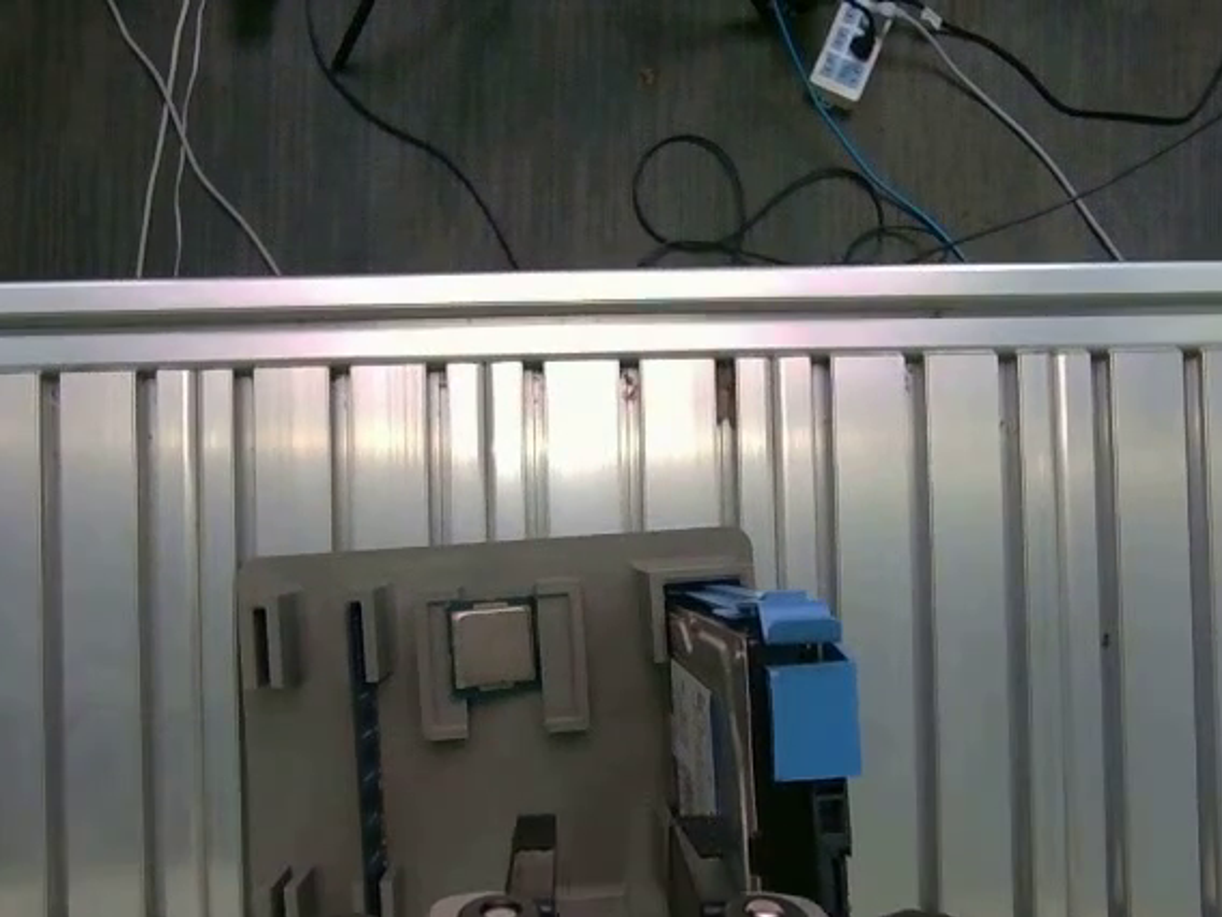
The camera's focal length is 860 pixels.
- breadth of the small square chip at (x=487, y=640): 1.3 inches
- the slatted metal table at (x=93, y=644) depth from viewpoint: 13.7 inches
